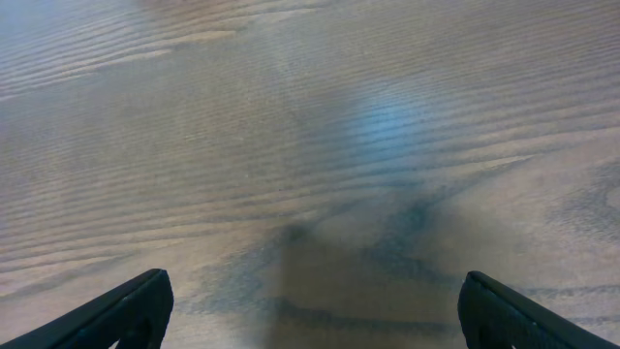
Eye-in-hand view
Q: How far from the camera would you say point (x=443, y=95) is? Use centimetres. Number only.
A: 21.2
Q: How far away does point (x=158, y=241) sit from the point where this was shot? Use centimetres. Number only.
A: 20.2
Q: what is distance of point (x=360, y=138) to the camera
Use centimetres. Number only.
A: 20.8
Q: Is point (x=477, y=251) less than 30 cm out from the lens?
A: Yes.
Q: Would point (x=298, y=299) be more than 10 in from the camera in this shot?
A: No.
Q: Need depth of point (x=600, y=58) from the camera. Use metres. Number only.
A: 0.203
